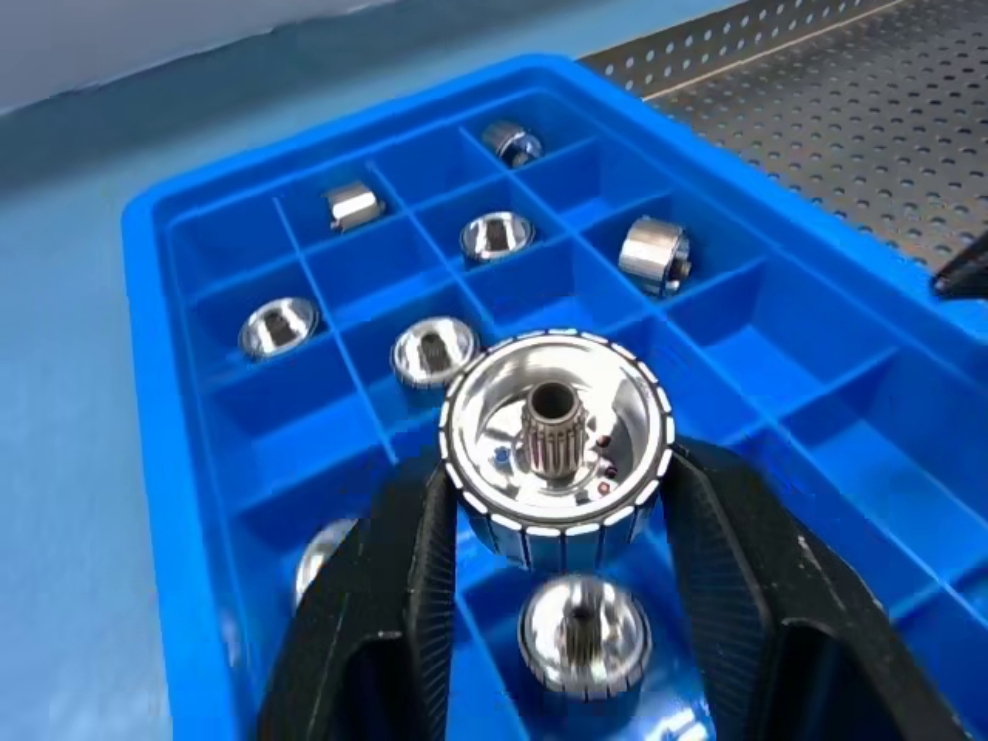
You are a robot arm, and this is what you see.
The width across the metal roller at (556, 450) works out to 3.7cm.
In camera coordinates, the metal roller at (556, 450) has a depth of 9.5cm.
